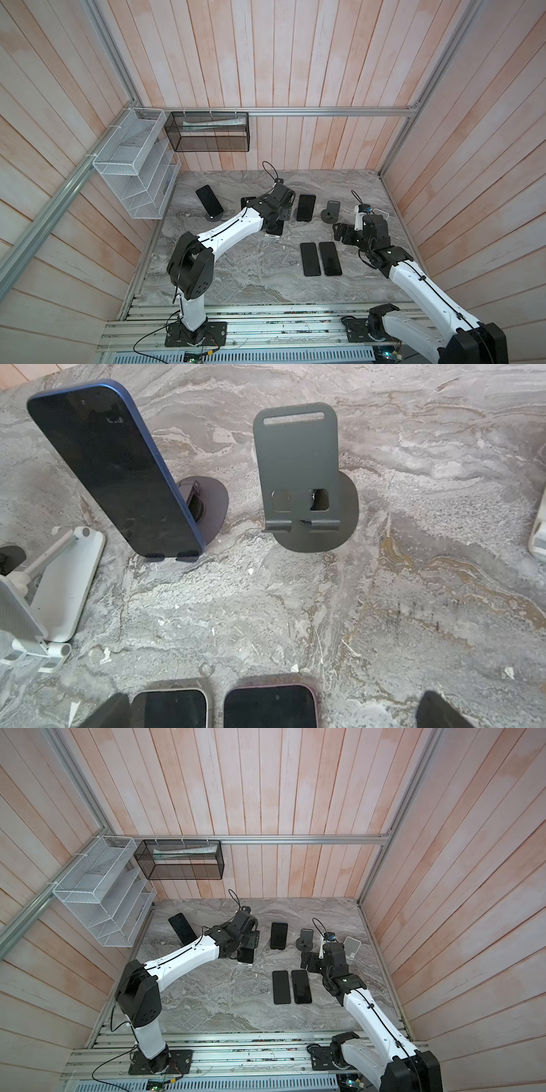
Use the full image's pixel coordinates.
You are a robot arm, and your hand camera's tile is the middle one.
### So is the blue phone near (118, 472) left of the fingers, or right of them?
left

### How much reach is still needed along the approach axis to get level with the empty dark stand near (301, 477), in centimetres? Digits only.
14.9

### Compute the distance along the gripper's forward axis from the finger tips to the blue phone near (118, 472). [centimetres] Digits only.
15.1

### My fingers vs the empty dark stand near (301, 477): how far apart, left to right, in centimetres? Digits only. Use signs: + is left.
-2.3

